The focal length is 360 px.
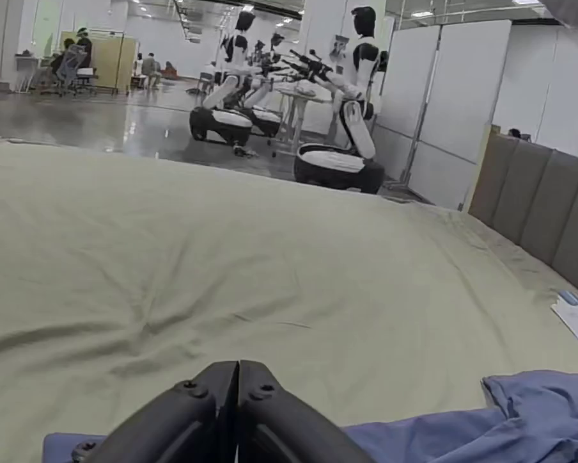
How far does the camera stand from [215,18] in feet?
23.81

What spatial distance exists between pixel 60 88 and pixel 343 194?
6.86 metres

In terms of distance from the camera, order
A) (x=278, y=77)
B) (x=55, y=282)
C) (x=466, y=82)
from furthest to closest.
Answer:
(x=278, y=77) > (x=466, y=82) > (x=55, y=282)

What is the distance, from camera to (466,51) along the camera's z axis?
2861 millimetres

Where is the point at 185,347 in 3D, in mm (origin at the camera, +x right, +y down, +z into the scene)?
(-114, 132, 384)

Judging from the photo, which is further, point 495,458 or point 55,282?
point 55,282

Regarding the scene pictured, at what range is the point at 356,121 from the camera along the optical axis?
2.83 metres

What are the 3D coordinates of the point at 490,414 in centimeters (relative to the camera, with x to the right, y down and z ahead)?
(25.0, 22.0, 36.9)

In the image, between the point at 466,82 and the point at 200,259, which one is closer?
the point at 200,259

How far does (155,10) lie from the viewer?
268.98 inches

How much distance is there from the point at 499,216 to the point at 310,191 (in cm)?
73.0

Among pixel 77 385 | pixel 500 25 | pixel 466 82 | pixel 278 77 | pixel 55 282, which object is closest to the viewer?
pixel 77 385

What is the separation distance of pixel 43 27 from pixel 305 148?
22.158 feet

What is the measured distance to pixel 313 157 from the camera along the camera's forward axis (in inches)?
111.95

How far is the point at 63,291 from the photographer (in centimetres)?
39.9

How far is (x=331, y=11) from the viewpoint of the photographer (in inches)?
222.44

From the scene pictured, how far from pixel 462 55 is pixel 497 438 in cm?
346.0

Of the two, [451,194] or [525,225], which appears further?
[451,194]

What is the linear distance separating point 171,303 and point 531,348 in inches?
24.00

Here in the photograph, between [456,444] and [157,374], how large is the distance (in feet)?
1.06

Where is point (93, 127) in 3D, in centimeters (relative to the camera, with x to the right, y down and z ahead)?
(-239.6, -127.9, 391.5)

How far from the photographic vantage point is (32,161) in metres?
0.81

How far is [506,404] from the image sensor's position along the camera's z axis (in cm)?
38.6
